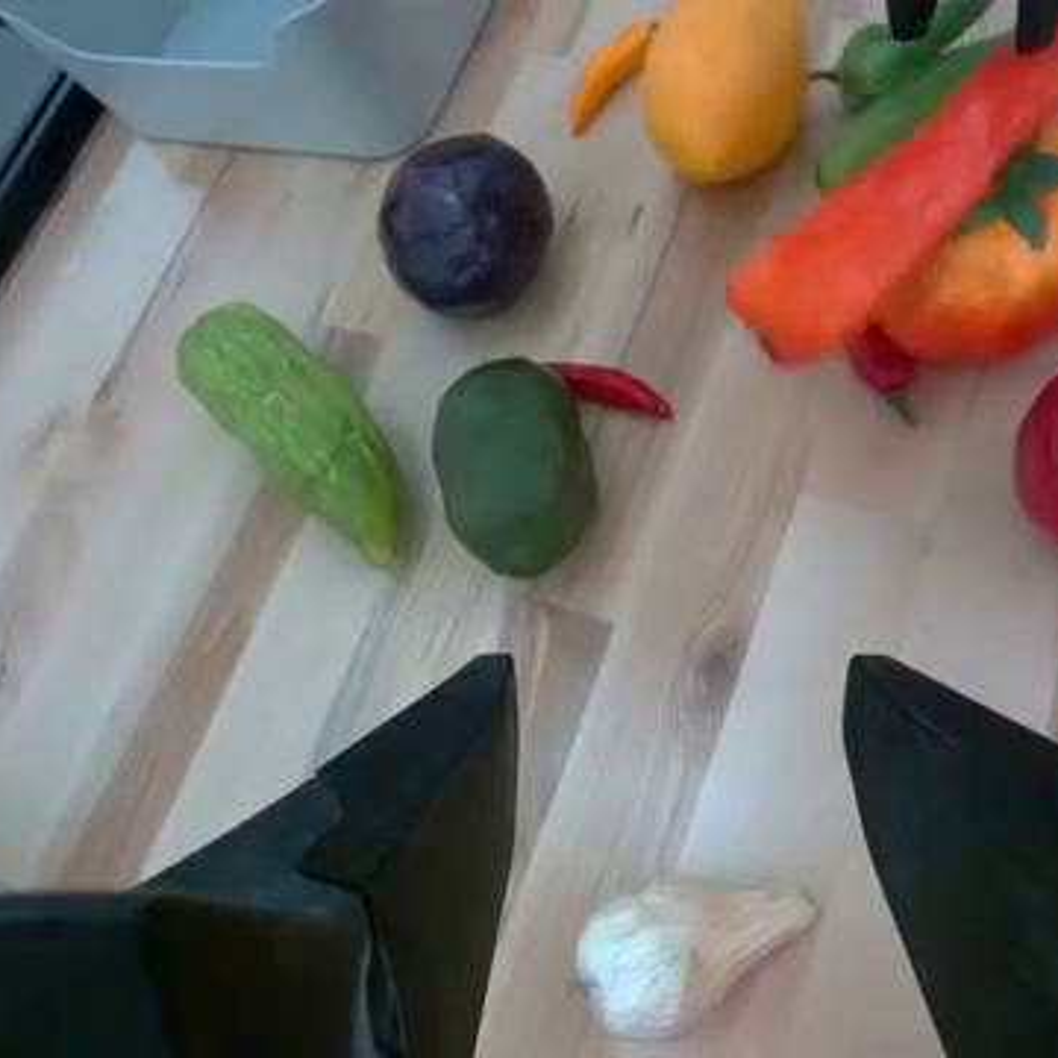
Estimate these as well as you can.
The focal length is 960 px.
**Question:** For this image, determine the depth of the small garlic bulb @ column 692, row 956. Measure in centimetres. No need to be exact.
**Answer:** 24cm

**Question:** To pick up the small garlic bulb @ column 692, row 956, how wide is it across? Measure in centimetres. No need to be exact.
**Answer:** 3cm

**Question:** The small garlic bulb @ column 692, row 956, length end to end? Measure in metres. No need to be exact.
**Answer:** 0.06m

